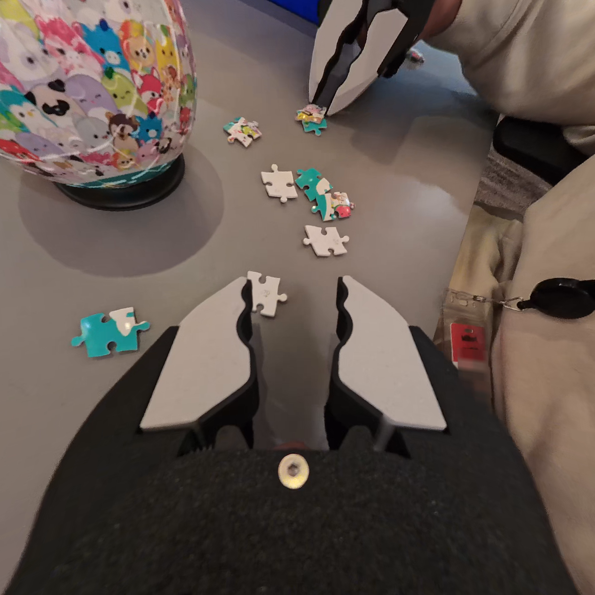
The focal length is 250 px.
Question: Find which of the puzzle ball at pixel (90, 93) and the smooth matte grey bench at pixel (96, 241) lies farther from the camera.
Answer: My answer is the smooth matte grey bench.

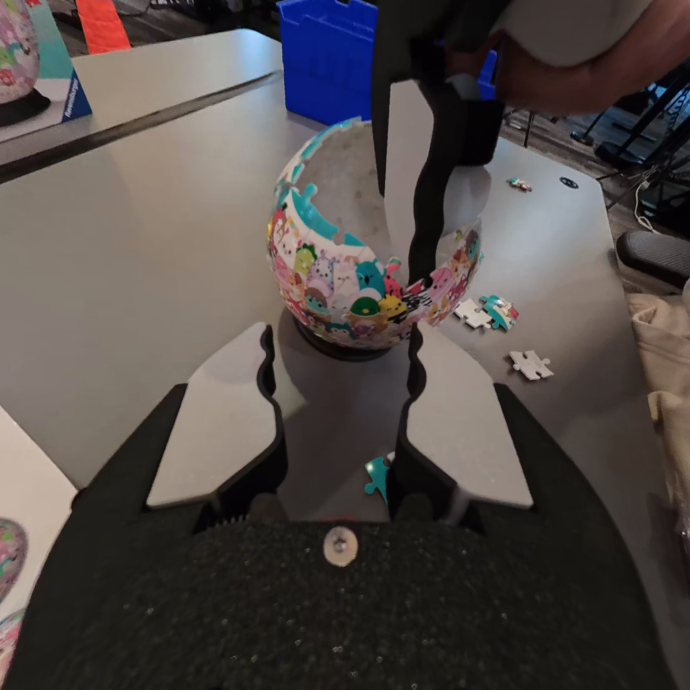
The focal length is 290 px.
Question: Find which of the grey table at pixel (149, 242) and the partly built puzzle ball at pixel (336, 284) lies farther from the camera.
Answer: My answer is the grey table.

